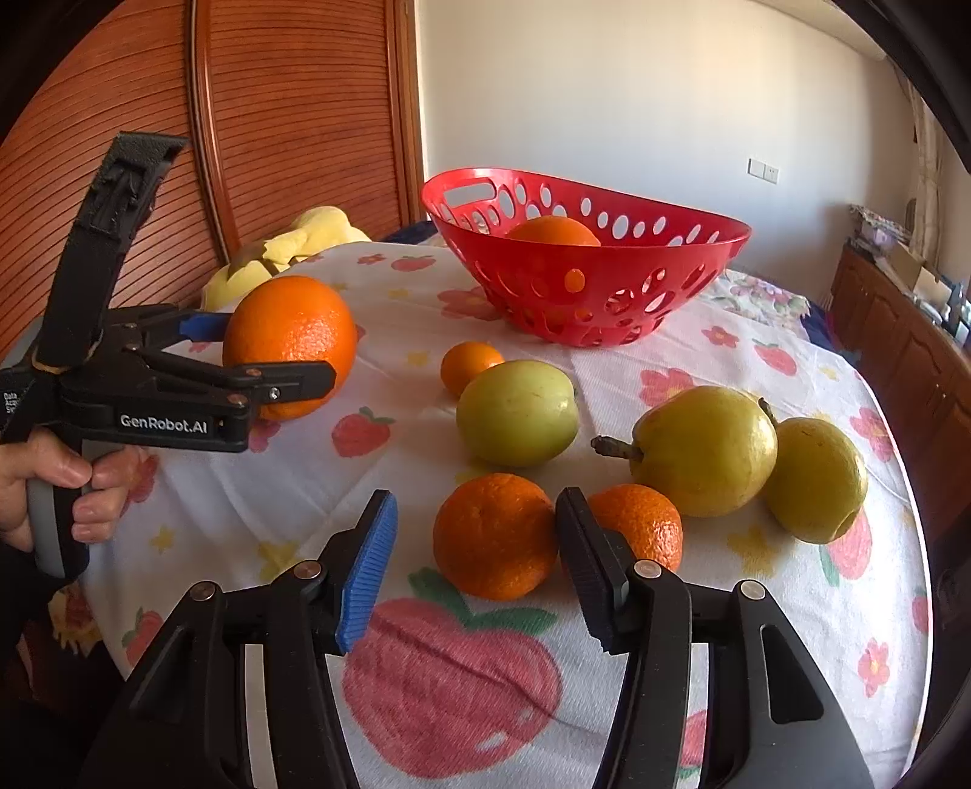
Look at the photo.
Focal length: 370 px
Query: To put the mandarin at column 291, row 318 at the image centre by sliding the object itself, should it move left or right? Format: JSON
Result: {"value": "right"}
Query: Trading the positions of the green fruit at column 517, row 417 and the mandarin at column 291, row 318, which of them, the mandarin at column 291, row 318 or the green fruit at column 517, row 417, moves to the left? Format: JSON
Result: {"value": "the green fruit"}
